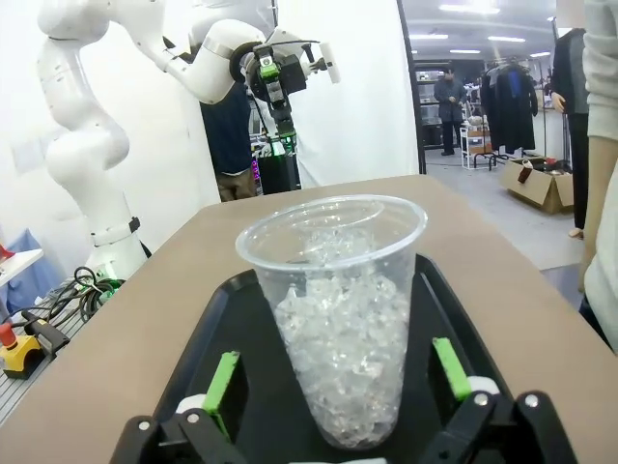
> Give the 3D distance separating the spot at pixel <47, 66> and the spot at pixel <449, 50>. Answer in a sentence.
It comes to 609.5cm.
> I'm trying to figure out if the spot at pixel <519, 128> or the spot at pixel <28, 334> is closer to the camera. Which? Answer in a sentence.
It's the spot at pixel <28, 334>.
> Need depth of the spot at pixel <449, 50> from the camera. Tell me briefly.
Looks like 499.8cm.
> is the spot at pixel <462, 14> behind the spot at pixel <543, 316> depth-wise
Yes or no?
Yes
